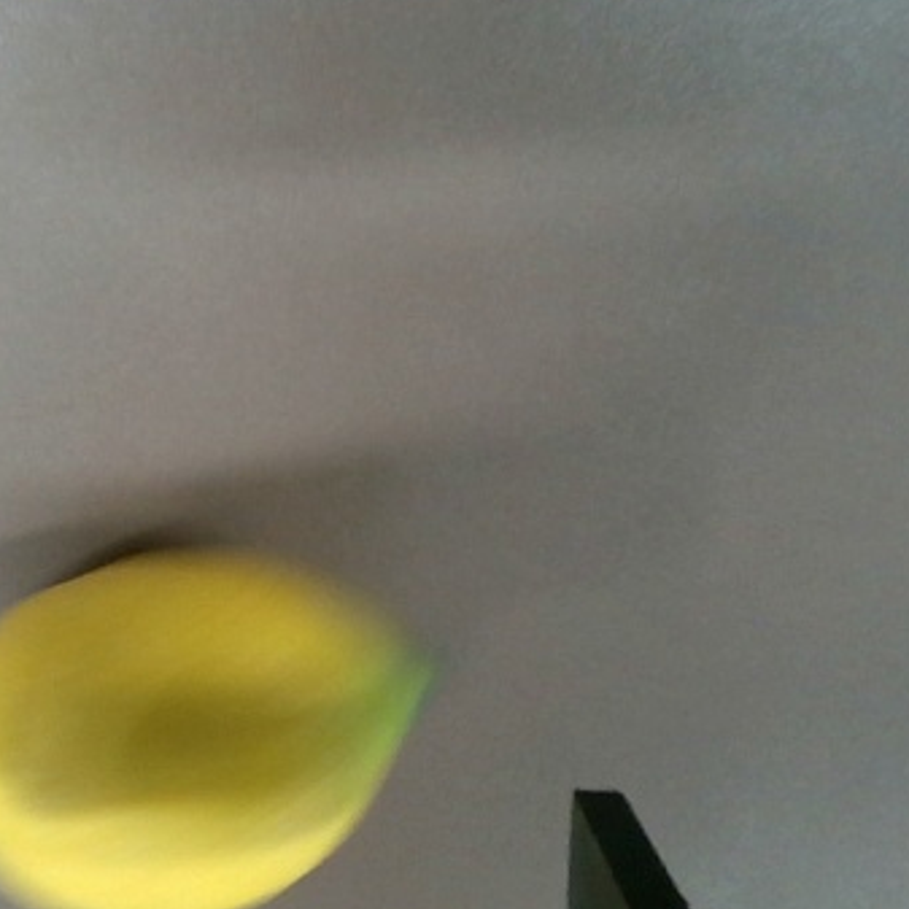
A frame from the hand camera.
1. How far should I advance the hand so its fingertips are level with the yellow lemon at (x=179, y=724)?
13 mm
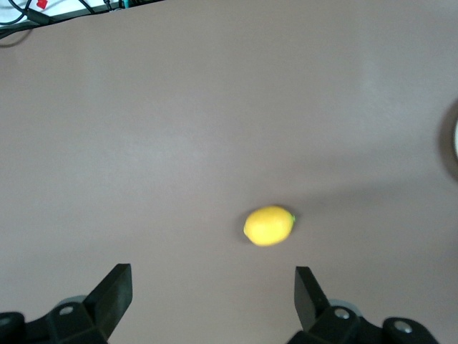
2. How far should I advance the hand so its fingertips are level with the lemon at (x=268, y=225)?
313 mm
